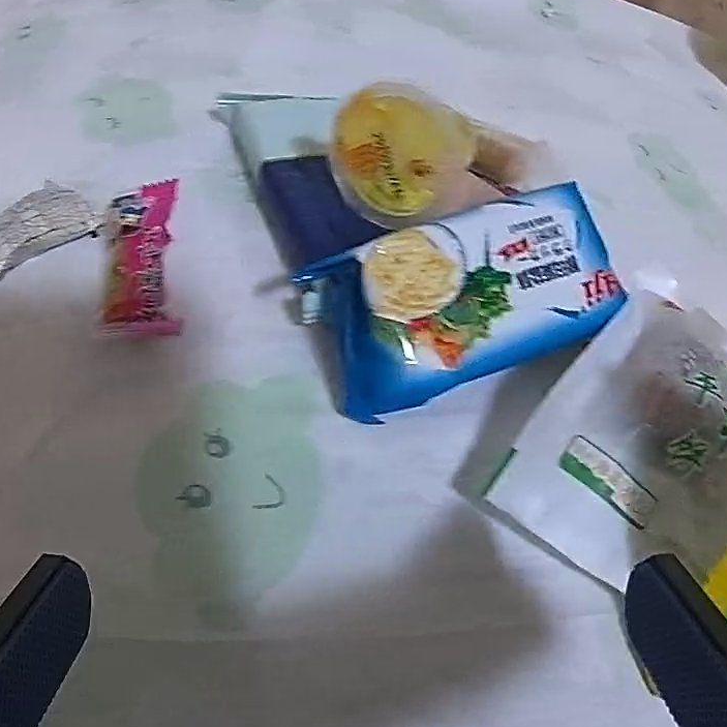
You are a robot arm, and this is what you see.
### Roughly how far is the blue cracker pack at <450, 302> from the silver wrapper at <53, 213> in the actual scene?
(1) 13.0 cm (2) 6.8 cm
(1) 13.0 cm

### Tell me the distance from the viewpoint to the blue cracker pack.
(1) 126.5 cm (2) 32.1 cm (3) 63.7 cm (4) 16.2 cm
(4) 16.2 cm

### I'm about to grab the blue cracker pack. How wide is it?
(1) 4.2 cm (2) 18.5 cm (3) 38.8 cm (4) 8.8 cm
(1) 4.2 cm

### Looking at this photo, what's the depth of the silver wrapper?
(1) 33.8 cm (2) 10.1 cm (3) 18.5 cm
(3) 18.5 cm

